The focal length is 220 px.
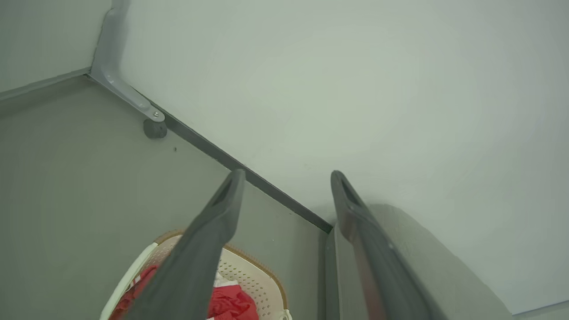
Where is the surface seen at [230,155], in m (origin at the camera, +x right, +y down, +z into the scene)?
(-0.185, -0.044, 0.716)

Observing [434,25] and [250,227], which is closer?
[434,25]

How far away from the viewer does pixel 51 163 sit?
0.41 metres

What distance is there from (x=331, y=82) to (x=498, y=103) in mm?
440

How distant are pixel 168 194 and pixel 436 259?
2.602 ft

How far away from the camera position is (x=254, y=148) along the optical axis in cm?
69.2

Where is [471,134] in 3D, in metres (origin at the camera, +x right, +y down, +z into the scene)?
(0.529, -0.096, 0.587)

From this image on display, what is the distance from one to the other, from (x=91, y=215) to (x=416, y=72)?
2.603 feet

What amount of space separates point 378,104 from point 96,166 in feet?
2.33

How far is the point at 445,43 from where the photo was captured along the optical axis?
469 millimetres

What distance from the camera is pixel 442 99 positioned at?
542 millimetres

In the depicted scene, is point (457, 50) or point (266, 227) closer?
point (457, 50)

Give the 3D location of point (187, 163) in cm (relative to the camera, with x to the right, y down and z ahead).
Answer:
(-30.1, -1.6, 65.0)

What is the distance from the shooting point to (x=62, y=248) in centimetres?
35.7

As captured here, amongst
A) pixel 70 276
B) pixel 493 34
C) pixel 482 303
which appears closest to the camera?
pixel 70 276

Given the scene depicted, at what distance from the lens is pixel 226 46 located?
0.52 m

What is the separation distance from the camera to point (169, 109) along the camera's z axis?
632mm

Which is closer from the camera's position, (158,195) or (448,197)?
(158,195)

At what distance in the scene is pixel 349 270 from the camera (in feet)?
2.06

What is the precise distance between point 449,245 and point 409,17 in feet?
2.95

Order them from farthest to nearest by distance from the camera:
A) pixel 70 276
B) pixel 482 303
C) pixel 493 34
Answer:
pixel 482 303, pixel 493 34, pixel 70 276

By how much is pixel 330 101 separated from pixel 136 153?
53.8 centimetres

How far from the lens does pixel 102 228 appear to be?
0.42 metres
